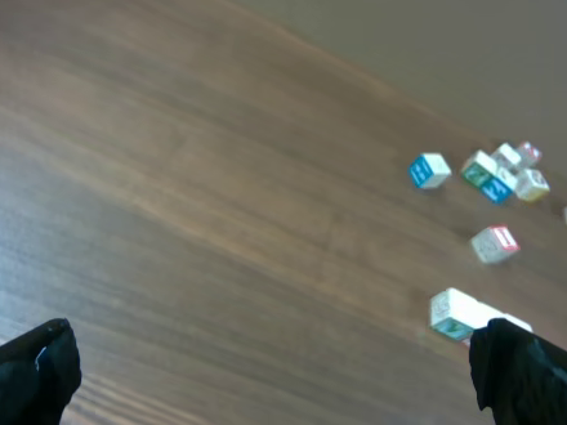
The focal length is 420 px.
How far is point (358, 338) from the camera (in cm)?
34.8
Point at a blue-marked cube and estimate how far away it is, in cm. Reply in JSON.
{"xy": [500, 187], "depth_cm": 53.3}
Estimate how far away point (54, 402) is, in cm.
8.7
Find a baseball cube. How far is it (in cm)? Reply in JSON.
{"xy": [428, 169], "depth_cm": 48.6}
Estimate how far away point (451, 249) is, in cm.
45.9
